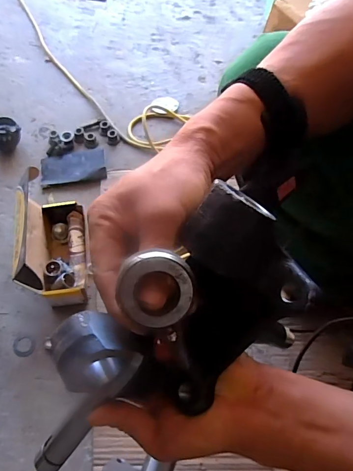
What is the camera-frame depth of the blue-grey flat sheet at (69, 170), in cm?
79.6
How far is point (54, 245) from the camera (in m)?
0.587
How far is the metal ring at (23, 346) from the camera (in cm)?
64.2
